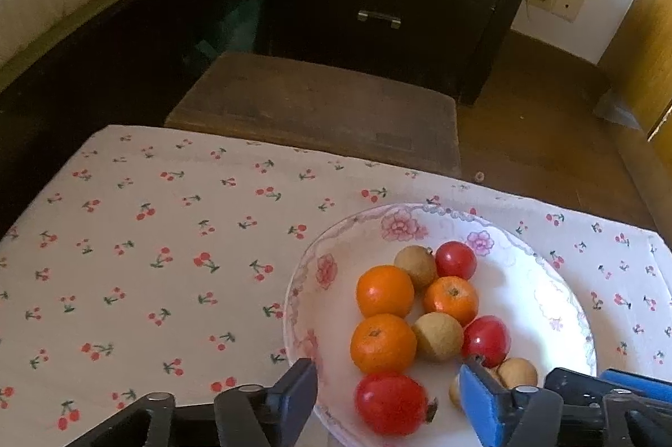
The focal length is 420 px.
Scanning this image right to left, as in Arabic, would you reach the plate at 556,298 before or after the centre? Before
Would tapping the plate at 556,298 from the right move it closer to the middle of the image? Yes
